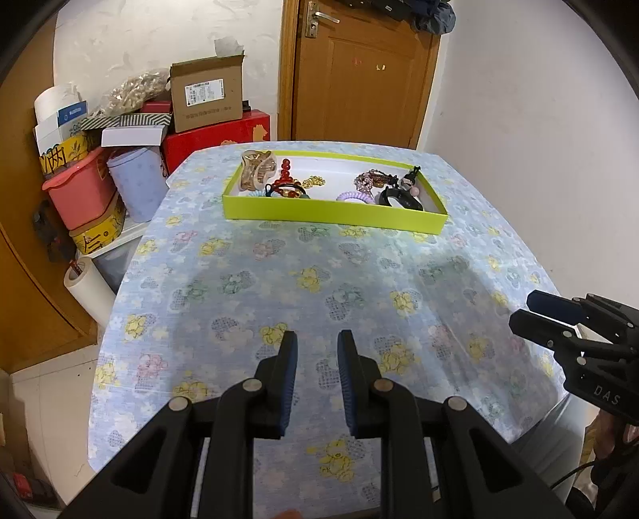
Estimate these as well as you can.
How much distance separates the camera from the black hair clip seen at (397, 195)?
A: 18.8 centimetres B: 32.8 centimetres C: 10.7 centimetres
B
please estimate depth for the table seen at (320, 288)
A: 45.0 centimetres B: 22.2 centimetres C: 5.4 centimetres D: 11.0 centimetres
B
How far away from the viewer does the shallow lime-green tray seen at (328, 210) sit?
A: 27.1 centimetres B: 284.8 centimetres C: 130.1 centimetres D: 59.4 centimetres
A
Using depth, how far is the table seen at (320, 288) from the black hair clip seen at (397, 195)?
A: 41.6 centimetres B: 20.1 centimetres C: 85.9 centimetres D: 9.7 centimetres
B
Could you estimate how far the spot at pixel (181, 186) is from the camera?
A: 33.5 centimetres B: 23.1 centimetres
A
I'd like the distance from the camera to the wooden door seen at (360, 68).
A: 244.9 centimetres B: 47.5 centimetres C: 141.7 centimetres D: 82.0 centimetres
D
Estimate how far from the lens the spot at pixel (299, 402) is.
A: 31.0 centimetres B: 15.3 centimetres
B
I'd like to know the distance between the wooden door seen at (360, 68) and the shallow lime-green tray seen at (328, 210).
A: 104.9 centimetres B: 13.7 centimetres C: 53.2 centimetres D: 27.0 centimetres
A
